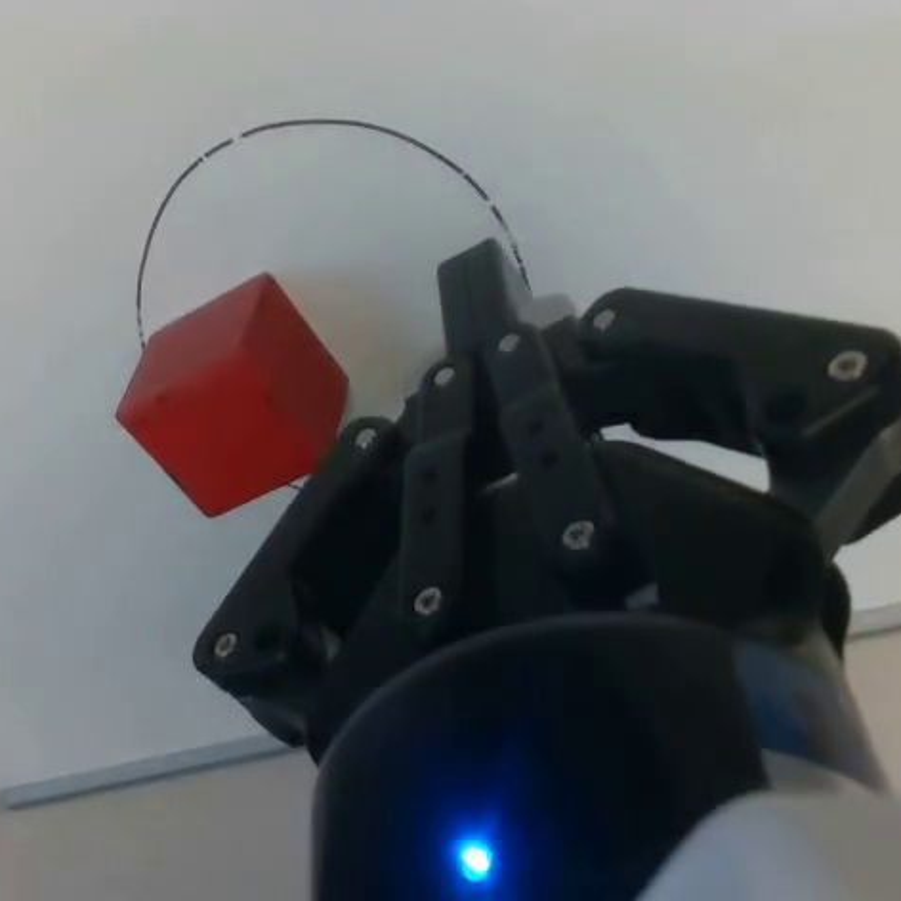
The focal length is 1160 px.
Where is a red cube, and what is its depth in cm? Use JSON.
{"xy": [231, 399], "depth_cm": 34.6}
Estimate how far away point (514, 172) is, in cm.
34.5
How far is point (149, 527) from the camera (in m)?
0.454
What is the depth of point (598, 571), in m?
0.135
